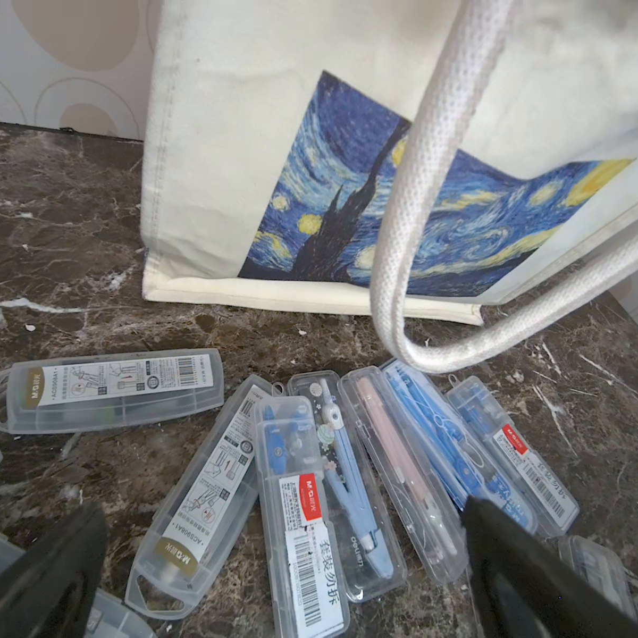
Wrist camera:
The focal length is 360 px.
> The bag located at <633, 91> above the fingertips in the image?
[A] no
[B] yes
[B] yes
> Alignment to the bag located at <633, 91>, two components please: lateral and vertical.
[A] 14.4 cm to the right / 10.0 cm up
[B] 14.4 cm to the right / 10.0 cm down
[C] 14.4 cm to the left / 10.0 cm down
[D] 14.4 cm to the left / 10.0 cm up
[A] 14.4 cm to the right / 10.0 cm up
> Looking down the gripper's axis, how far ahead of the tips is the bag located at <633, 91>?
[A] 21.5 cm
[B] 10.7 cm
[B] 10.7 cm
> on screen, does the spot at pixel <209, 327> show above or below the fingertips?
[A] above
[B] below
[A] above
